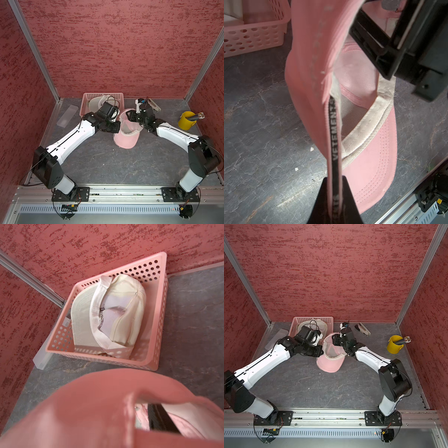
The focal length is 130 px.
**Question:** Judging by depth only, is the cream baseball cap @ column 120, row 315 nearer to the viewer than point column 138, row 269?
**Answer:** yes

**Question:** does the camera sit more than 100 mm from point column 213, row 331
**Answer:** yes

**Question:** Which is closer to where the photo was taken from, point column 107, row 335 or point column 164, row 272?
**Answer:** point column 164, row 272

